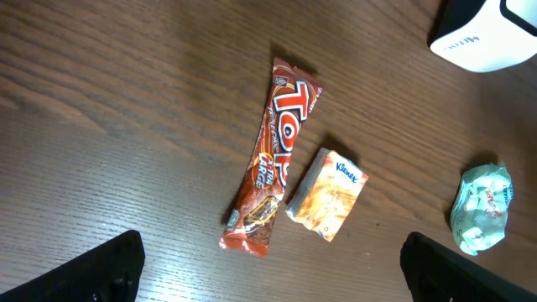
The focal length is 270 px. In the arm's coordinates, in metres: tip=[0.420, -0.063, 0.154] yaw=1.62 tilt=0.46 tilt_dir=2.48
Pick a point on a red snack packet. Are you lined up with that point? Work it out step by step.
Red snack packet: at (295, 91)
Going straight down, the gripper lands at: (214, 169)
Error right in the picture: about 0.062 m
Error up in the picture: about 0.069 m
Picture right, in the arm's axes = (cos(yaw), sin(yaw)) = (cos(1.62), sin(1.62)) = (-0.049, 0.999)
Picture up, in the arm's axes = (-sin(yaw), cos(yaw)) = (-0.999, -0.049)
Move = error right * picture right + error up * picture up = 0.062 * (-0.049, 0.999) + 0.069 * (-0.999, -0.049) = (-0.072, 0.059) m
New position = tip + move = (0.420, -0.063) + (-0.072, 0.059) = (0.348, -0.004) m
Length of the move = sqrt((-0.072)^2 + 0.059^2) = 0.093 m
Lined up (within 0.02 m)? 0.093 >= 0.02, so no
